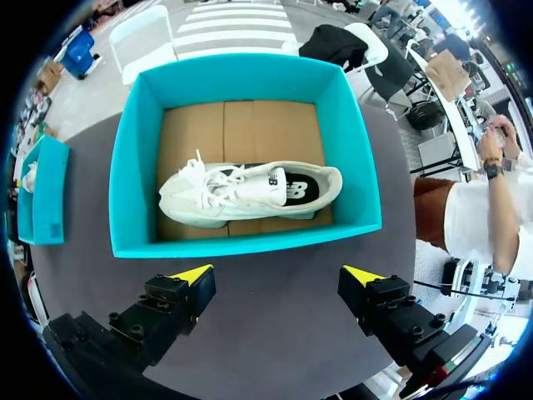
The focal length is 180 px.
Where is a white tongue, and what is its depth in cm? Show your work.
Location: (267, 187)
Edge pixels: (233, 186), (286, 186)
Apparent size = 286 - 233 = 53 px
Physical size ≈ 7.0 cm
Distance from the camera = focal length * physical size / apparent size = 180 * 7.0 / 53 = 23.8 cm
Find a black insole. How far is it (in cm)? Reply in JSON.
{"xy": [302, 187], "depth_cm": 27.6}
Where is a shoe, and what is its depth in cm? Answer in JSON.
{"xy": [208, 195], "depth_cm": 22.2}
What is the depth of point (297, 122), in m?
0.353
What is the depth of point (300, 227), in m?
0.337
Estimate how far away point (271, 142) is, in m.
0.337
